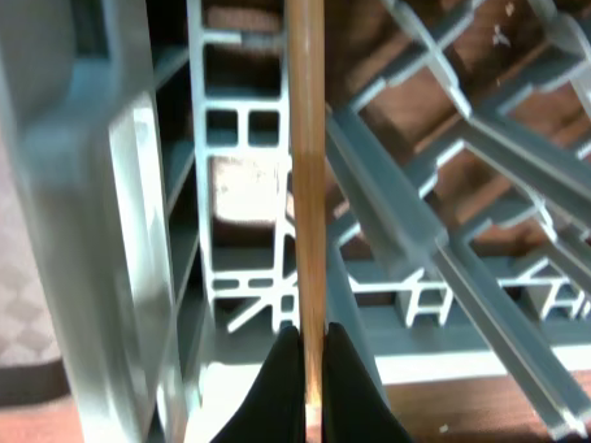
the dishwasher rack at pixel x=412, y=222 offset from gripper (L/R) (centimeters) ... right: 2
